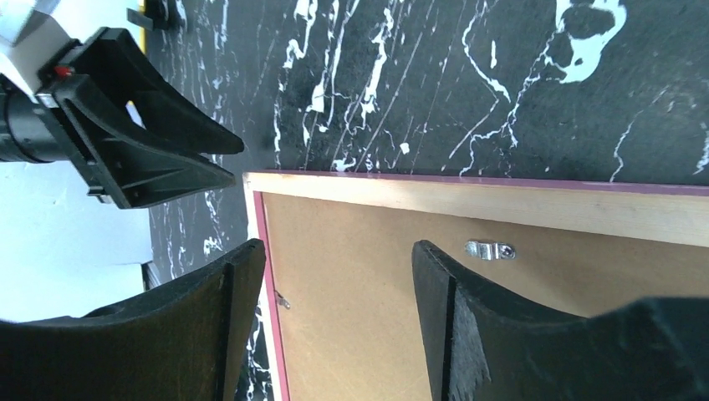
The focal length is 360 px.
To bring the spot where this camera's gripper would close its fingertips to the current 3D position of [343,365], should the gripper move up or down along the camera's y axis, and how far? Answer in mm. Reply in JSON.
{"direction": "down", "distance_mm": 103}

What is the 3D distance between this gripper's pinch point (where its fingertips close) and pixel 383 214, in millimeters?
67

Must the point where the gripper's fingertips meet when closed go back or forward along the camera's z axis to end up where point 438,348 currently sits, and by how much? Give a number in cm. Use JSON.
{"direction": "back", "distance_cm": 4.4}

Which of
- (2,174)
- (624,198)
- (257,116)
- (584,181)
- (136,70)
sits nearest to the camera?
(624,198)

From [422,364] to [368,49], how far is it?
0.185 metres

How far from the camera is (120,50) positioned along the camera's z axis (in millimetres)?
246

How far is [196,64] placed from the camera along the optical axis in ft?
1.236

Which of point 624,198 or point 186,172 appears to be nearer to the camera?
point 624,198

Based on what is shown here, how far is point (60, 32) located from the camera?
0.222m

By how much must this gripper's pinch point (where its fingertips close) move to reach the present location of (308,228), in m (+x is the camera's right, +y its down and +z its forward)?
(-0.027, 0.000, 0.118)

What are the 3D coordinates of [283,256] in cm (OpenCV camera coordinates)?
(-5.9, 4.3, 30.0)

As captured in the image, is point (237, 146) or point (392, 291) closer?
point (392, 291)

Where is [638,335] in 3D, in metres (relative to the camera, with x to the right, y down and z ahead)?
(0.029, 0.014, 0.037)

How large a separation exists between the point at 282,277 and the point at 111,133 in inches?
6.45

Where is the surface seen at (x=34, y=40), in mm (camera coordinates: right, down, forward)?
(-183, -93, 205)

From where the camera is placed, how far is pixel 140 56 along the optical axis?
0.262 metres

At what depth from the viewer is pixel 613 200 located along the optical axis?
11.6 centimetres

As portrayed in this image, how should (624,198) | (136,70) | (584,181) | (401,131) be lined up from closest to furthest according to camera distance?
(624,198) → (584,181) → (401,131) → (136,70)

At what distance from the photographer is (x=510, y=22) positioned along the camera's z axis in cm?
14.9

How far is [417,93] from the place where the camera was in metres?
0.189

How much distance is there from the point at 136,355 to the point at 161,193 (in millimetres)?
249

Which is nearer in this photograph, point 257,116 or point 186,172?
point 186,172

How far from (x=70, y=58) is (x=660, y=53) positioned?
299mm

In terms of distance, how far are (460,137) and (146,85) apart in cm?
23.0

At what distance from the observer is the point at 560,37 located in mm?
137

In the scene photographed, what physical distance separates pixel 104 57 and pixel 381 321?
25.8cm

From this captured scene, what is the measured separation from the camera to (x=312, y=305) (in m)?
0.284
